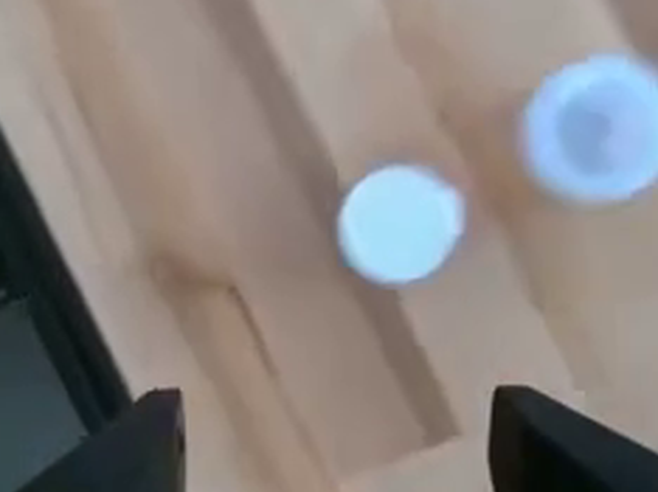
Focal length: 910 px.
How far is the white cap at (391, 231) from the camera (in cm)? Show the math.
Physical span ≈ 2.9 cm
Edges: (354, 269), (443, 180)
Apparent span = √((443 - 354)² + (269 - 180)²) = 126 px
Depth = focal length · physical span / apparent span = 910 · 2.9 / 126 = 20.9 cm
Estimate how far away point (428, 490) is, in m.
0.28
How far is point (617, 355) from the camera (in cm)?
25.7
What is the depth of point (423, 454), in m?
0.28
